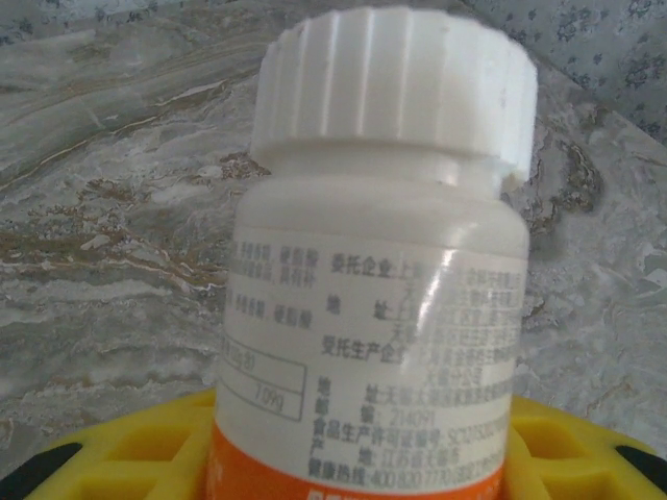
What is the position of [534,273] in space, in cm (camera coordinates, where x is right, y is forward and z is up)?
(16.0, 33.3, -1.9)

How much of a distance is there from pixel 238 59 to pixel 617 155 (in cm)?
43.1

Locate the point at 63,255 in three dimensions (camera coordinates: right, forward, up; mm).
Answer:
(-165, 243, -3)

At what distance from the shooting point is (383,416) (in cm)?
4.4

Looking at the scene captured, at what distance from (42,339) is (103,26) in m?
0.306

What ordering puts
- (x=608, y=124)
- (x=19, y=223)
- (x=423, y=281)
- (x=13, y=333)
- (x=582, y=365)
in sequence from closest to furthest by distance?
(x=423, y=281) → (x=13, y=333) → (x=19, y=223) → (x=582, y=365) → (x=608, y=124)

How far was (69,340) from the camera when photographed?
0.719ft

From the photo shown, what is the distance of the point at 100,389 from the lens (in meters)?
0.210

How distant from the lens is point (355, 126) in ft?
0.151

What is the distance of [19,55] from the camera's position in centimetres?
32.2

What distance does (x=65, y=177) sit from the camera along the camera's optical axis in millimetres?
272

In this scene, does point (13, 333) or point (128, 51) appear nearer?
point (13, 333)

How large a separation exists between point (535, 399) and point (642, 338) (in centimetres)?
12.7

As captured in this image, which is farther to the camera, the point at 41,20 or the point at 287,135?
the point at 41,20

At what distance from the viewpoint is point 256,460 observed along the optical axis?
1.88 inches

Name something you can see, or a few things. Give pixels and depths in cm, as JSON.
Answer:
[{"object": "white pill bottle", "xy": [375, 293], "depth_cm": 4.4}, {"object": "ribbed white cap", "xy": [395, 88], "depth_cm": 4.5}]

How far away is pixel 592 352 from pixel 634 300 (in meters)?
0.082

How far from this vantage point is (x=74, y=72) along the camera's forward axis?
0.326 meters
